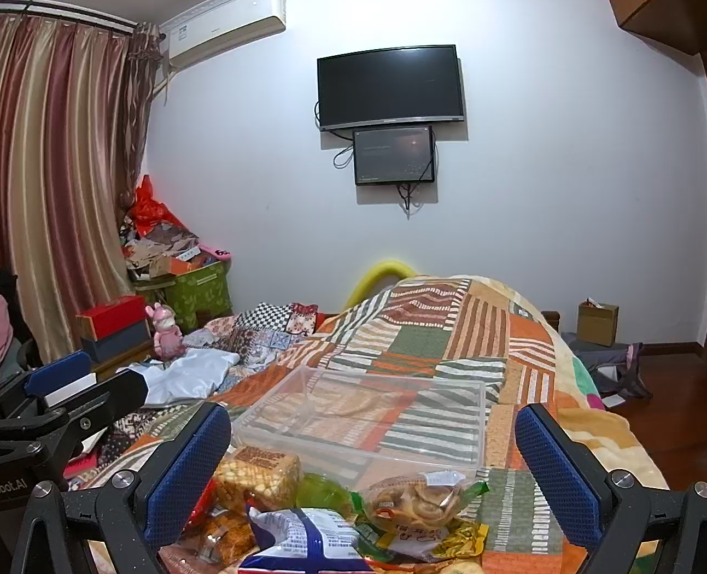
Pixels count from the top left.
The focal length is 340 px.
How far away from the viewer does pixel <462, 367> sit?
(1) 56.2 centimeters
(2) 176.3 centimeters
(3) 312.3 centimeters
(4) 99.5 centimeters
1
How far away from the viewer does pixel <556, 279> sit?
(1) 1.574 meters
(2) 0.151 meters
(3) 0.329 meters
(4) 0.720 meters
1
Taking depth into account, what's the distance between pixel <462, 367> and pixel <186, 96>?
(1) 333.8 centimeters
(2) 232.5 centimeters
2
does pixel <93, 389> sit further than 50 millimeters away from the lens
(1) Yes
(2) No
1
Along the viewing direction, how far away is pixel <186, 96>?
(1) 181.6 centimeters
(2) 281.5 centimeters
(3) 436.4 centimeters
1
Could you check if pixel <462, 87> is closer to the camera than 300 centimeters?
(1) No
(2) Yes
2
